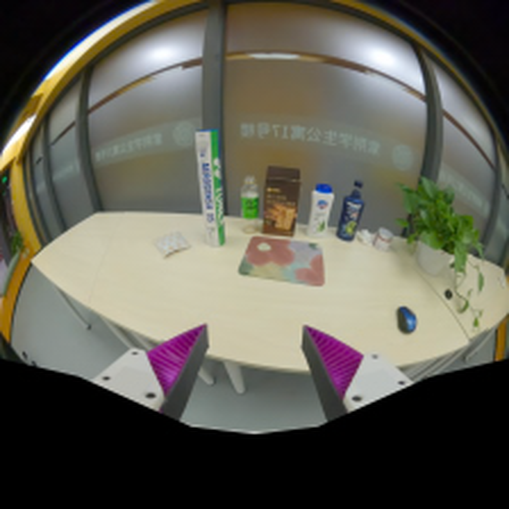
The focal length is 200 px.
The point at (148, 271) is 0 millimeters above the table.
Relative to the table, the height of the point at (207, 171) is 267 millimeters.
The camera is 409 millimeters above the table.
